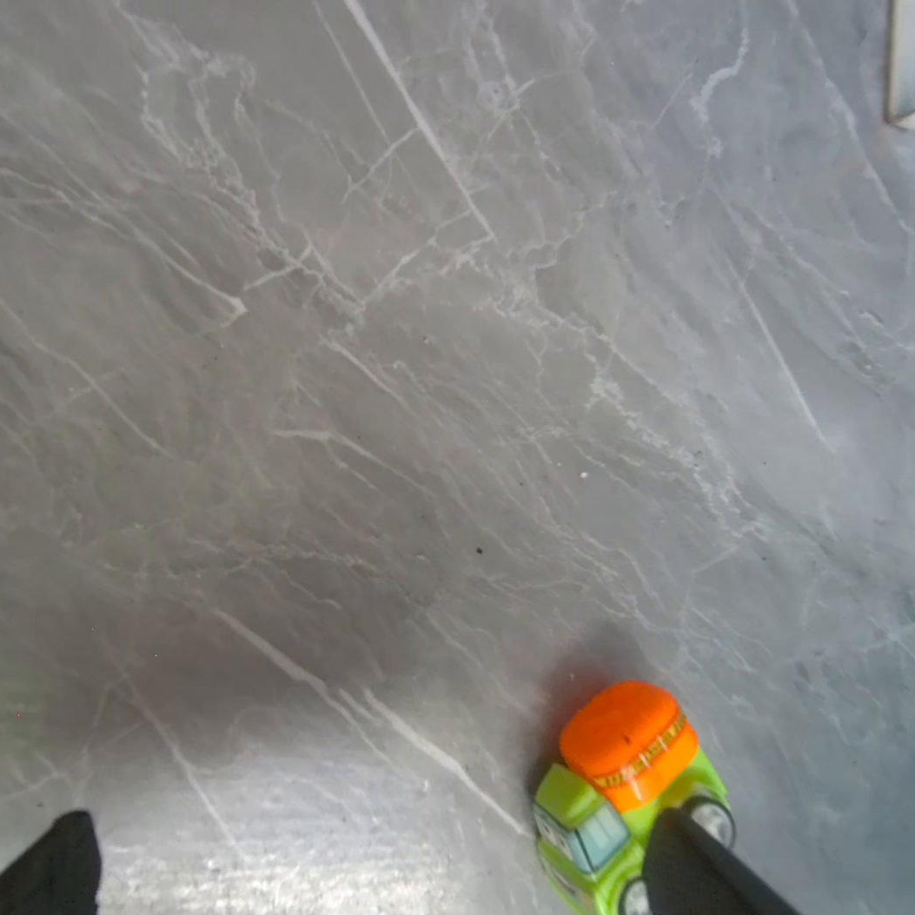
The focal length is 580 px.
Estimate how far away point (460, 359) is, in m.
0.153
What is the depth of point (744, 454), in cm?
17.9
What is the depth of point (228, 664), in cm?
13.6
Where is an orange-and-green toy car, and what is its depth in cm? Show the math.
Position in the image: (638, 769)
Edge pixels: (550, 883), (697, 737)
Span in pixels = sqrt((697 - 550)**2 + (883 - 737)**2) = 207 px
Physical span ~ 5.0 cm
Depth = focal length * physical span / span in pixels = 580 * 5.0 / 207 = 14.0 cm
